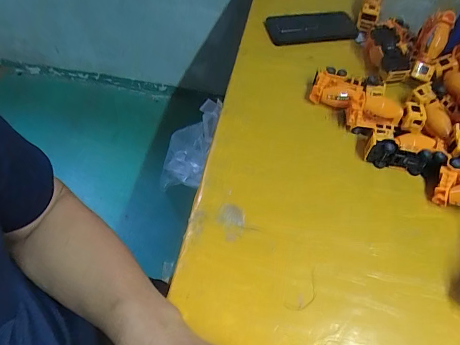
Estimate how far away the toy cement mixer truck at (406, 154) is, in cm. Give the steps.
Edges: (371, 145), (447, 161)
Physical size ≈ 10.5 cm
Size in the image = √((447 − 371)² + (161 − 145)²) = 78 px
Focal length ≈ 340 px
Depth = focal length × physical size ÷ size in the image = 340 × 10.5 ÷ 78 = 45.8 cm
